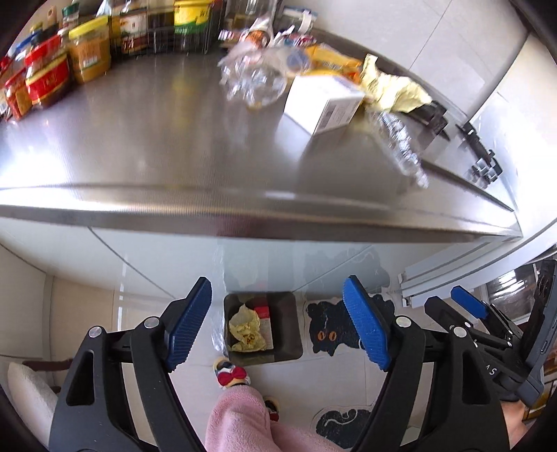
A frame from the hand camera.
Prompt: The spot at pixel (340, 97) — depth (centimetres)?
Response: 16.9 cm.

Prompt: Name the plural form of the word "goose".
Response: The plural of "goose" is "geese".

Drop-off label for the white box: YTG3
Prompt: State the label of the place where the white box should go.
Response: The white box should go to YTG3.

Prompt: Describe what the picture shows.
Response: A wide-angle view shows a shiny metal counter with jars, a box and crumpled wrappers on it, a dark bin and black cat-shaped mats on the floor below, and blue gripper fingers in the foreground.

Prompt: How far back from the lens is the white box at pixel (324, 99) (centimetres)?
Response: 16.5 cm.

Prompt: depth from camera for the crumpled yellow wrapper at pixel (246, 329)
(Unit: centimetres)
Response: 58.1 cm.

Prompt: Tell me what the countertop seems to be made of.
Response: The countertop seems to be made of stainless steel.

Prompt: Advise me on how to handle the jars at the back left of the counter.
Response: Grip each jar firmly around its body and keep it upright, since it may be breakable or its lid may be loose.

